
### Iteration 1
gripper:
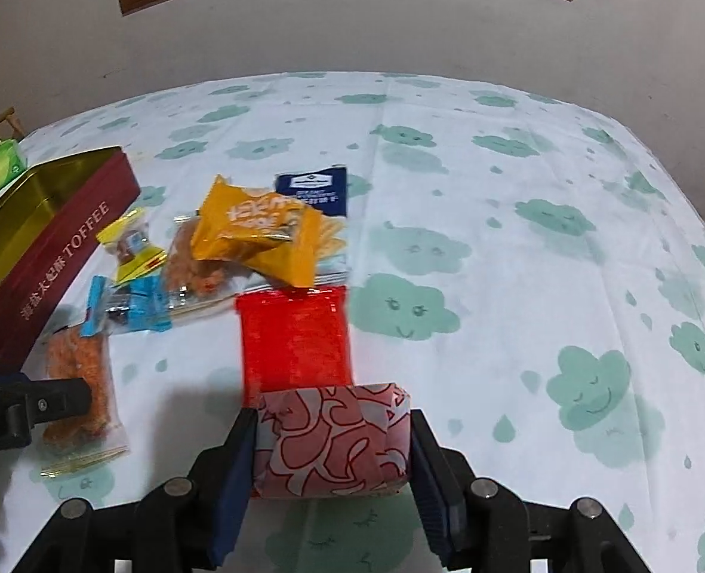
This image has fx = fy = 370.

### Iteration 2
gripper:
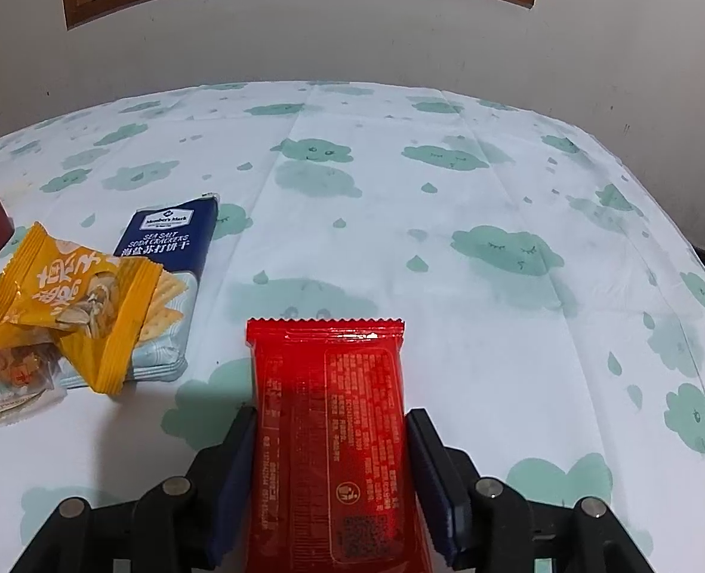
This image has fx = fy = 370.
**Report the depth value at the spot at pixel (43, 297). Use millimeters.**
104 mm

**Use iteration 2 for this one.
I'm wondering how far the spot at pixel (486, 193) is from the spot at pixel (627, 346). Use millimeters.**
143 mm

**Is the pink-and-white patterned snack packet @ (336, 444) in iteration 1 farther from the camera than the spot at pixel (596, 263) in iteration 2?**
no

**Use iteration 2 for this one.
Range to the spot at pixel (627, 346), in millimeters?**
158 mm

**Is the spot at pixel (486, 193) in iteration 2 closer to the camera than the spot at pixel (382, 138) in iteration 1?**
yes

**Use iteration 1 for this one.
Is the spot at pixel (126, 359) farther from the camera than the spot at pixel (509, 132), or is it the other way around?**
the spot at pixel (509, 132)

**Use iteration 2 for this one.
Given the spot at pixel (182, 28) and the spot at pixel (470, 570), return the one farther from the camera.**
the spot at pixel (182, 28)

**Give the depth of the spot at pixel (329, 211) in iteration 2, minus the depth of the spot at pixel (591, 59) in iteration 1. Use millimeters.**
-630 mm

